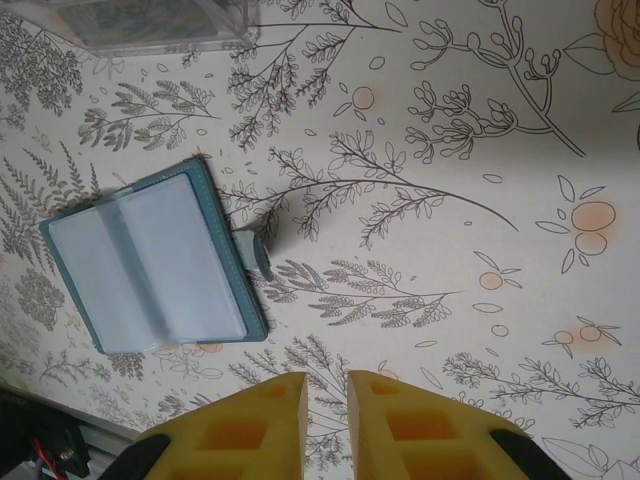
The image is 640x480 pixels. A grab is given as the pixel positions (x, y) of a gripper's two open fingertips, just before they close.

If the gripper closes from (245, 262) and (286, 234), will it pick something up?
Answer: Yes

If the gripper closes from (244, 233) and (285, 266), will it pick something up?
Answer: No

